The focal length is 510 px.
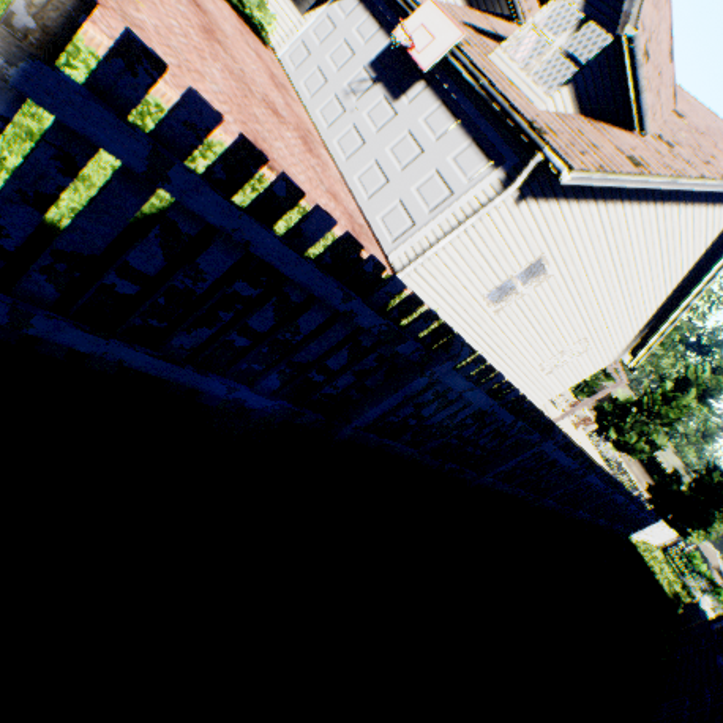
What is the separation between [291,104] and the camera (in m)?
12.6

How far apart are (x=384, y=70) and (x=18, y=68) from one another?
1289cm

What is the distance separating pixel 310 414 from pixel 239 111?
6.61 metres

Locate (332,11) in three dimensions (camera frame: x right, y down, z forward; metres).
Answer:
(-0.80, -9.53, 14.53)

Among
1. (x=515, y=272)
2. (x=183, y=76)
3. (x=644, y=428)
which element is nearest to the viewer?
(x=183, y=76)

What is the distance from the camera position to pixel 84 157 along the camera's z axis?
1.58 metres

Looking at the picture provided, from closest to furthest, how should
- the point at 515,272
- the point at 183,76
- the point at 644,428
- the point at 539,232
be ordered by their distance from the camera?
the point at 183,76
the point at 539,232
the point at 515,272
the point at 644,428

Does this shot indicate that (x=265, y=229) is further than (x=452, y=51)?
No

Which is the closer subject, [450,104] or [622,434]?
[450,104]

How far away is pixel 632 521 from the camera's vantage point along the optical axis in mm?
15504

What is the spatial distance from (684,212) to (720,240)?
255 cm

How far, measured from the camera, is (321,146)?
41.5ft

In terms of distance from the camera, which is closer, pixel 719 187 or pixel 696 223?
pixel 719 187

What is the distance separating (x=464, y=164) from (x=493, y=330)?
422 cm

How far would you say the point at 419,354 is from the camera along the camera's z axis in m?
3.07

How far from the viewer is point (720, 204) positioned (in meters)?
11.9

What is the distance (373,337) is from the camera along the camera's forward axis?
2833mm

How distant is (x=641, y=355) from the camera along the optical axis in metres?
16.5

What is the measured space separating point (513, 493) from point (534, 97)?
773 centimetres

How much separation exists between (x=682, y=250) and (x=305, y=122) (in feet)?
32.7

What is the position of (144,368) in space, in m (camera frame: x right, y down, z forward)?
(-1.00, 0.04, 2.32)

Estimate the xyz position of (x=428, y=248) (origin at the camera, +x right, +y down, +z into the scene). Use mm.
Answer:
(1311, -2179, 10042)

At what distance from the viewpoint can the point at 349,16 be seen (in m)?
14.0
